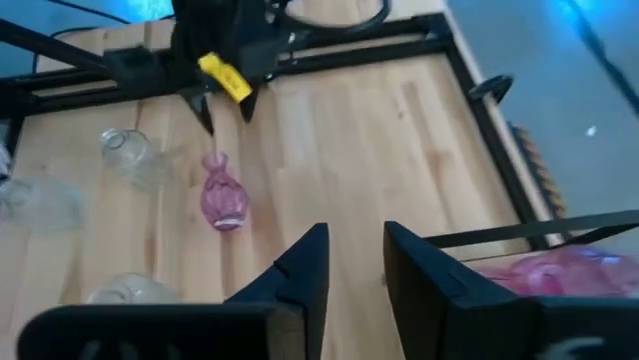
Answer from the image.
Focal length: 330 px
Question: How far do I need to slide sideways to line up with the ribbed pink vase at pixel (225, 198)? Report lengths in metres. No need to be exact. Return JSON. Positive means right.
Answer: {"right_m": -0.14}

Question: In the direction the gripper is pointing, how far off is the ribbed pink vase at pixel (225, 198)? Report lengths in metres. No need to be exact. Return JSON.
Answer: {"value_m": 0.28}

